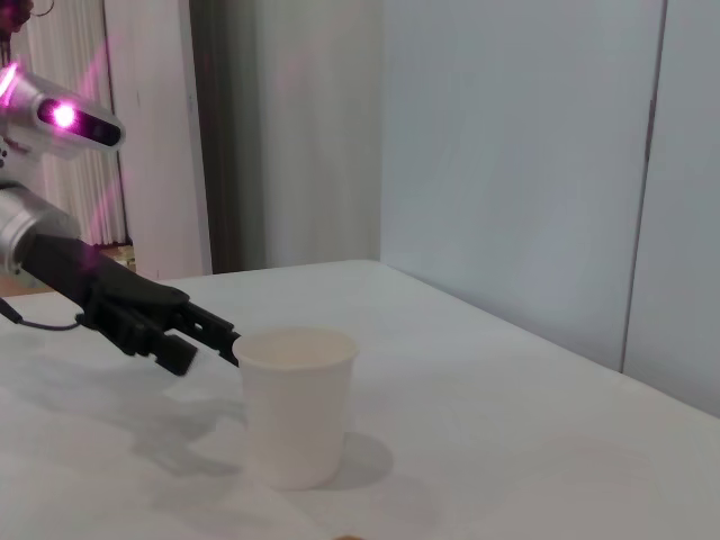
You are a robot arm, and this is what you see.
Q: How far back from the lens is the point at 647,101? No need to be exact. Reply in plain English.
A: The range from the camera to the point at 647,101 is 55 centimetres.
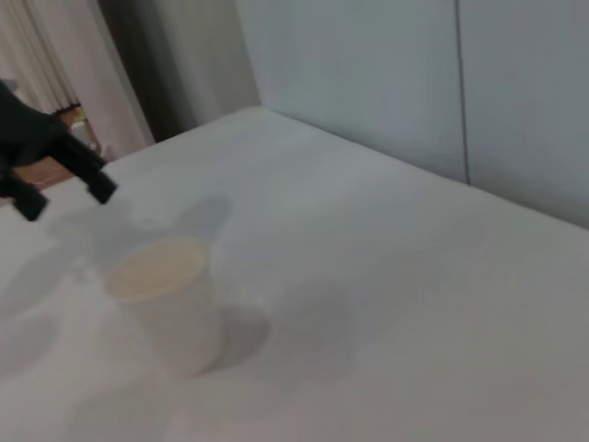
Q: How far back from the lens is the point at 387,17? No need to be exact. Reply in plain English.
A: The range from the camera to the point at 387,17 is 56 centimetres.
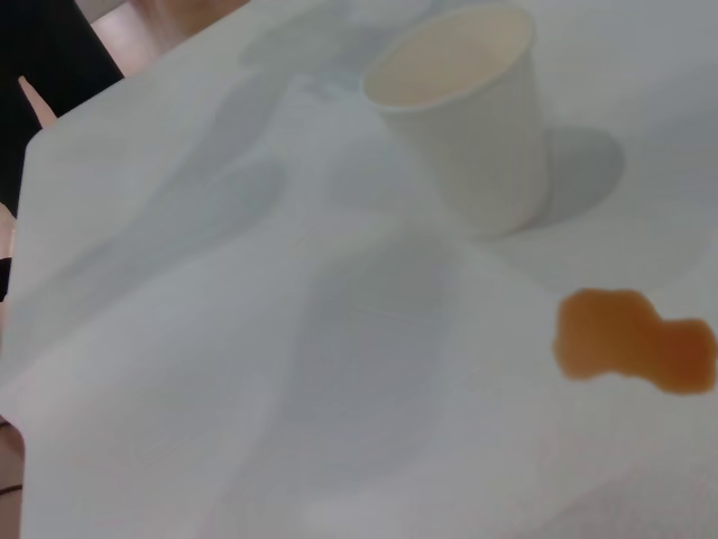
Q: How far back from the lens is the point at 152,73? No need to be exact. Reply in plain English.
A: The range from the camera to the point at 152,73 is 67 centimetres.
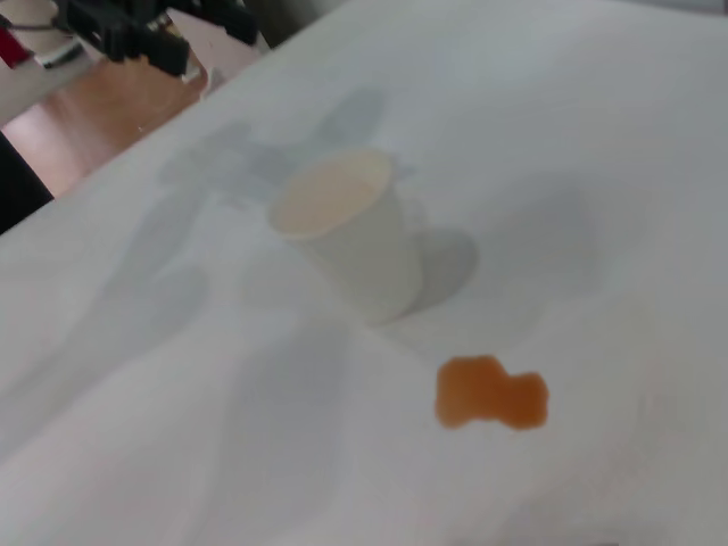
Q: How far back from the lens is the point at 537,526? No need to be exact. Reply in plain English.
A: The range from the camera to the point at 537,526 is 28 centimetres.
